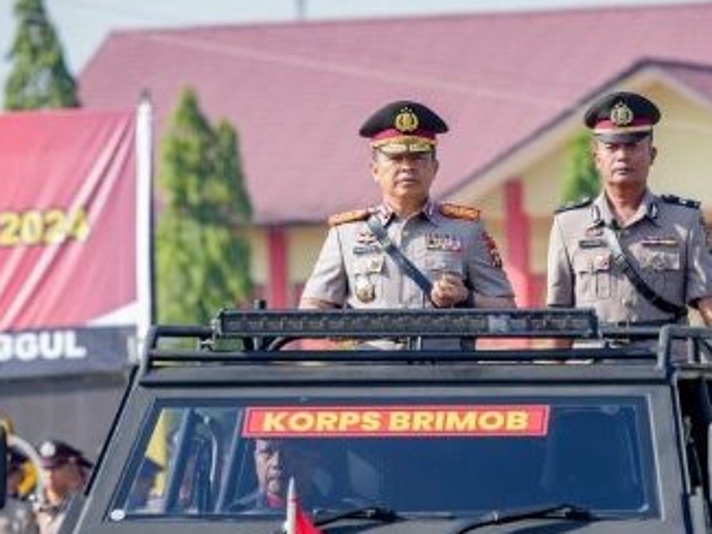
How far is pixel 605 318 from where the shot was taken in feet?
37.0

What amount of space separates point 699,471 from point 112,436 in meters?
1.69

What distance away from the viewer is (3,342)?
22.6 meters

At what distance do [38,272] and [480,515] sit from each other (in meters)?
13.7

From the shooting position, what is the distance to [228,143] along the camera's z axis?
178 ft

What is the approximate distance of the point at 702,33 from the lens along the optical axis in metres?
62.6

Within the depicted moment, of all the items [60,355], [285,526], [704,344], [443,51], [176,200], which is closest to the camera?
[285,526]

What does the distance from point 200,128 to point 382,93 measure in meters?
9.49

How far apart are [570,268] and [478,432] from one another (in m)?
2.11

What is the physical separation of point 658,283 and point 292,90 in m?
52.1

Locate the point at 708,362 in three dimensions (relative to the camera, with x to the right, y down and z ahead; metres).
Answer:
(1.10, 0.30, 10.23)

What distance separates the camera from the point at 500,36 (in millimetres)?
63652

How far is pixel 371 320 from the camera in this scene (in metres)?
9.60

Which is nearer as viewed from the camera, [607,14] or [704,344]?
[704,344]

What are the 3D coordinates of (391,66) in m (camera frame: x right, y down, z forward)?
(0.68, -3.87, 63.55)

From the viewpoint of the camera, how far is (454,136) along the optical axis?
61.0 metres

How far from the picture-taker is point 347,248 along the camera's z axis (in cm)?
1119

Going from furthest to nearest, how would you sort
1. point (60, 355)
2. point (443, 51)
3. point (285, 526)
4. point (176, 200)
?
point (443, 51), point (176, 200), point (60, 355), point (285, 526)

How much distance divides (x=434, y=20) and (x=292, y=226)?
826 cm

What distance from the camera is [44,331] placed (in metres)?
22.4

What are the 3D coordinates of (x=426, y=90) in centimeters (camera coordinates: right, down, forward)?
(133, -335, 6256)

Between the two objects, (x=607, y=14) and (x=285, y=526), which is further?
(x=607, y=14)

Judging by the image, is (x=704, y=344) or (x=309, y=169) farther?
(x=309, y=169)
